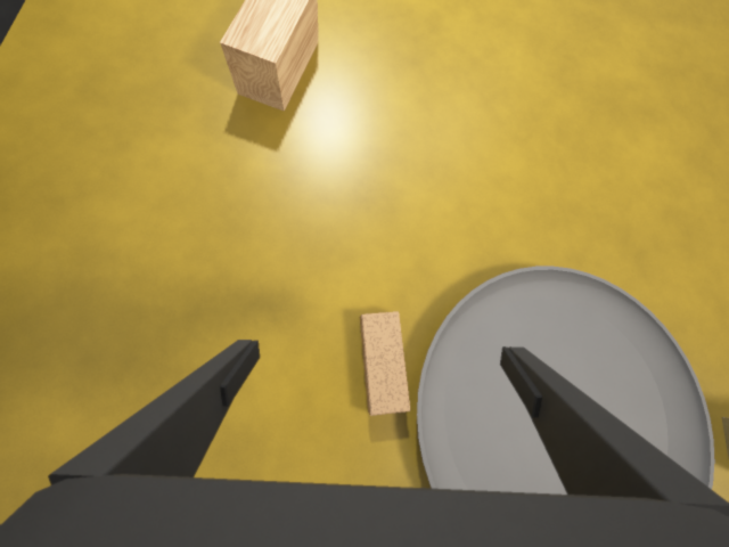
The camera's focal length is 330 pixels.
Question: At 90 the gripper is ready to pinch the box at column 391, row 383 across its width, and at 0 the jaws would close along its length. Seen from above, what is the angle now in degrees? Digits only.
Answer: 83

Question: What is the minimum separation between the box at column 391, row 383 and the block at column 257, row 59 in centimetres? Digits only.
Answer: 19

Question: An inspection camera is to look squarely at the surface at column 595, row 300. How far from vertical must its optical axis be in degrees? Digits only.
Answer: 23

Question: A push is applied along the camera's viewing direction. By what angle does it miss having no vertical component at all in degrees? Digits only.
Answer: 75

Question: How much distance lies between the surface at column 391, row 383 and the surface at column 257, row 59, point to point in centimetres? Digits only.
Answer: 25

